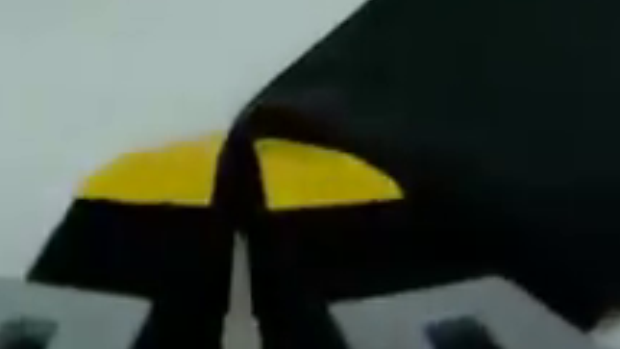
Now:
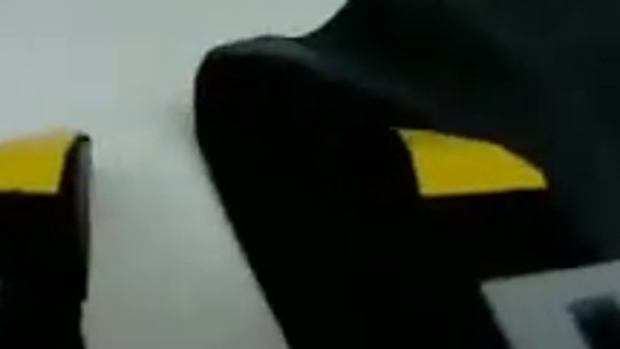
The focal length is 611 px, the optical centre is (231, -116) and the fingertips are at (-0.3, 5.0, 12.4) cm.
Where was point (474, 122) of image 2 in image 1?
[538, 97]
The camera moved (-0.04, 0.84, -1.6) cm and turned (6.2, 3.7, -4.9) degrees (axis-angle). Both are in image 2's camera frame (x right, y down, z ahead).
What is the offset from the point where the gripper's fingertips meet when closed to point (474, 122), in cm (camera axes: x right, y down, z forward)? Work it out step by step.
Match in image 1: (538, 97)
Lens distortion: significant, but it mostly cancels in the depth
With the camera's turn undone = (538, 97) rotated by (-6.2, -3.7, 4.9) degrees = (481, 191)
Parallax in y = 191 − 122 = 69 px
Pixels from centre = 191 − (-116) = 307 px
Depth = (focal length × move down − pixels from centre × move ahead) / parallax = (611 × 0.84 − 307 × (-1.6)) / 69 = (513.24 − (-491.2)) / 69 = 1004.44 / 69 = 14.6 cm
Right of the camera ≈ 6.5 cm
Down from the camera ≈ 6.4 cm
Offset = (right, down, depth) − fingertips = (6.5, 6.4, 14.6) − (-0.3, 5.0, 12.4) = (6.8, 1.4, 2.2) cm
Between the fingers? no
